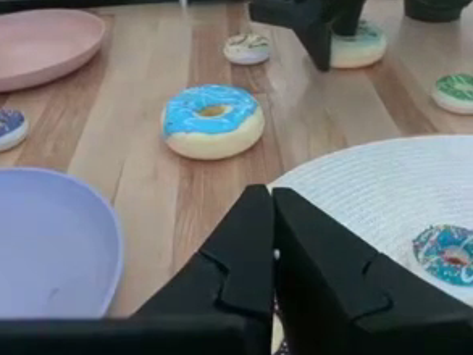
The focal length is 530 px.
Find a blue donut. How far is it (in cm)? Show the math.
Pixel: (209, 110)
Edges: (165, 111), (257, 106)
Span in the image = sqrt((257 - 165)^2 + (111 - 106)^2) = 92 px
True span ≈ 7.3 cm
Depth = focal length * true span / span in the image = 530 * 7.3 / 92 = 42.1 cm
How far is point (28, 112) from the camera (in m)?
0.50
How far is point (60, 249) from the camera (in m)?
0.33
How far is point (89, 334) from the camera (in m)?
0.04
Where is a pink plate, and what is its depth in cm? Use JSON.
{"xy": [12, 50], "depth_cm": 61.8}
